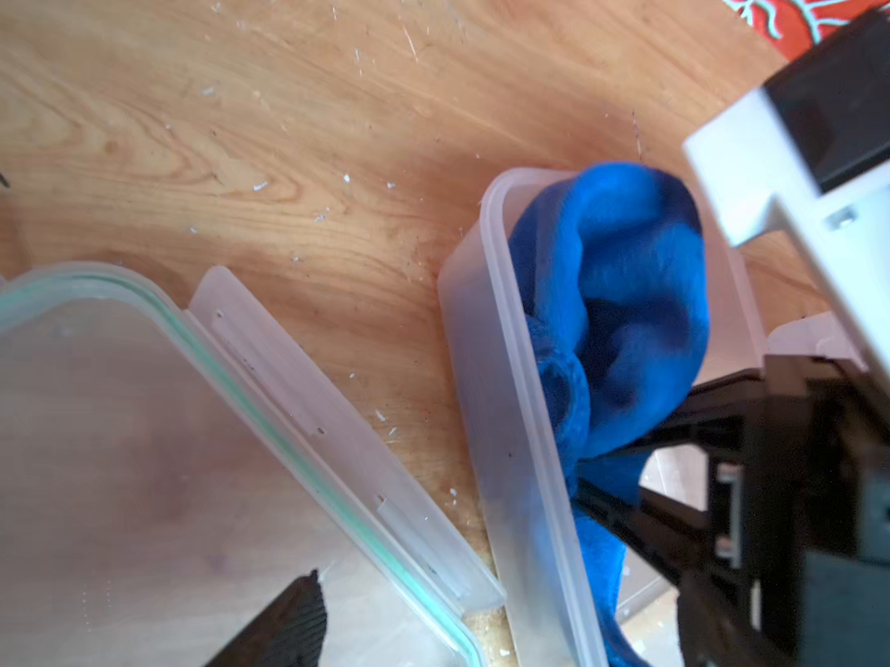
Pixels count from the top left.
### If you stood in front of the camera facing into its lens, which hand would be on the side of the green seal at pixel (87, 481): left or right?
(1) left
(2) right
2

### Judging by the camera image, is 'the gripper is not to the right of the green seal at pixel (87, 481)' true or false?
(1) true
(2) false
2

